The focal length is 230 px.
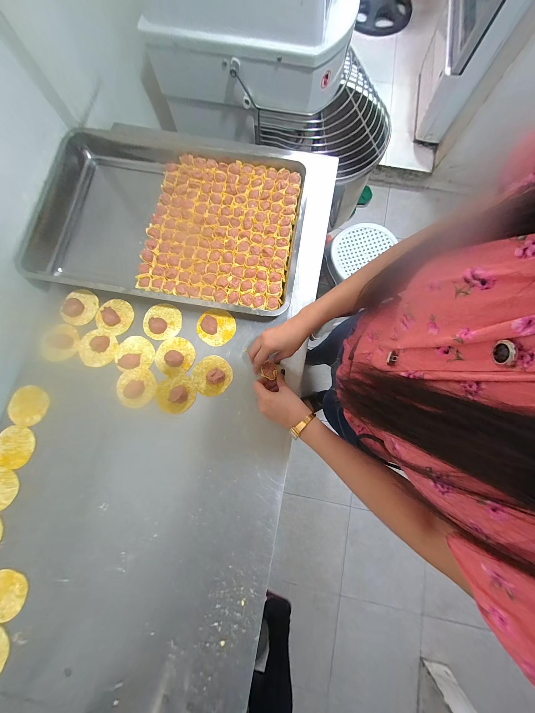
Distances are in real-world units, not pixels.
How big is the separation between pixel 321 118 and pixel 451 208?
1.198 meters

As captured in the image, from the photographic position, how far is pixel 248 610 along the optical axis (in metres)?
0.408

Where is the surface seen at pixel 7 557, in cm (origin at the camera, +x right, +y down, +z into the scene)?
(-48.6, 37.6, 42.2)

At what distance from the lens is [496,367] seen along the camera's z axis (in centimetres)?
14.9

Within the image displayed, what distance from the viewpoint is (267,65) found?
56.5 centimetres

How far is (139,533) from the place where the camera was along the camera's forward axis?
0.429 metres

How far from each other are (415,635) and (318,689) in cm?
50.8

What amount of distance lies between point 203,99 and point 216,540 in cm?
114.0

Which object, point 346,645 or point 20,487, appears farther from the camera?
point 346,645

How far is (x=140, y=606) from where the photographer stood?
1.330 feet

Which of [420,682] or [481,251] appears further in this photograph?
[420,682]

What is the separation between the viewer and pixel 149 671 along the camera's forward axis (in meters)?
0.388

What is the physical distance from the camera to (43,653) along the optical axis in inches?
15.24

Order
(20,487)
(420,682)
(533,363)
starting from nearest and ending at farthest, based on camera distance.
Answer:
1. (533,363)
2. (20,487)
3. (420,682)

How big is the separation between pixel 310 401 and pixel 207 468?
32.53 inches

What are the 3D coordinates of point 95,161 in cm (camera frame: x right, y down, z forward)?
(-43.8, -49.7, 57.5)

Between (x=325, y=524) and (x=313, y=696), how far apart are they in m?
0.717

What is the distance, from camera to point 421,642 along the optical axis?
41.45 inches

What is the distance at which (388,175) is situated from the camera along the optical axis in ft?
4.684

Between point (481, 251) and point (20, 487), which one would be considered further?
point (20, 487)

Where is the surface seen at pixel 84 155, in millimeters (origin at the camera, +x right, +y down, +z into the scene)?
(-454, -499, 561)

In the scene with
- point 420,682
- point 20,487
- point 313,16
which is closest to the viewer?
point 20,487

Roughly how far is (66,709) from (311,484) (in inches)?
38.15
